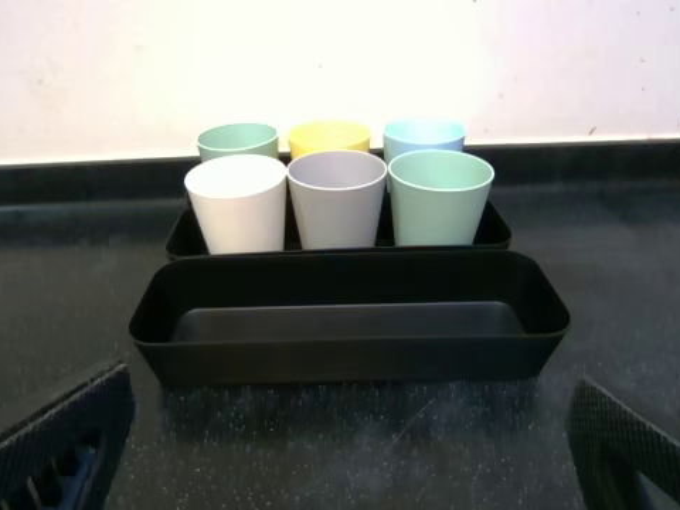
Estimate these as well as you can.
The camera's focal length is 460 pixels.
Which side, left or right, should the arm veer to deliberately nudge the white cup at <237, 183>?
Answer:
left
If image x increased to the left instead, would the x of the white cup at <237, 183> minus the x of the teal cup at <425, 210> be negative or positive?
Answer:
positive
